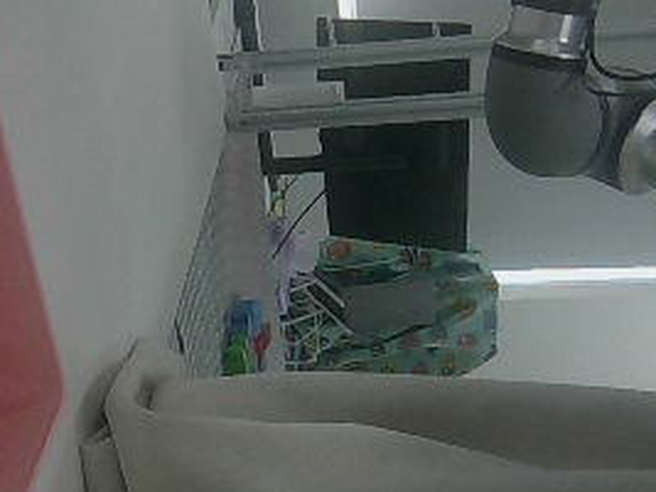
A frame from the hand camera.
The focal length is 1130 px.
**Question:** Which is closest to the camera between the spot at (50, 407) and the spot at (210, 62)?
**Answer:** The spot at (50, 407)

**Question:** What's the distance to the spot at (504, 62) from the camera position?
**Answer:** 47.0 inches

**Question:** Is it the spot at (352, 416) or the spot at (554, 124) that's farther from the camera?
**Answer:** The spot at (554, 124)

**Question:** The spot at (38, 8) is how far from the camera?
**Answer:** 34.6 inches

**Question:** Please report the distance between the lens and the spot at (74, 210).
**Answer:** 37.4 inches

**Question:** What's the spatial distance between the spot at (50, 407) and the spot at (554, 124)?
**Answer:** 29.9 inches

**Question:** Estimate how far the spot at (74, 210) lies from the spot at (352, 416) in the physical scene.
**Answer:** 12.0 inches

